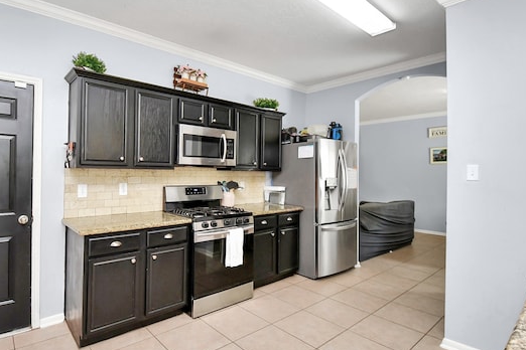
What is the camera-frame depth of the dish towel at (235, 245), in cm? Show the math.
Edge pixels: (234, 228), (233, 267)
Physical size parallel to the image plane ≈ 38.8 cm
Apparent size = √((234 - 233)² + (267 - 228)²) = 39 px
Focal length ≈ 300 px
Distance = focal length · physical size / apparent size = 300 · 38.8 / 39 = 298.5 cm
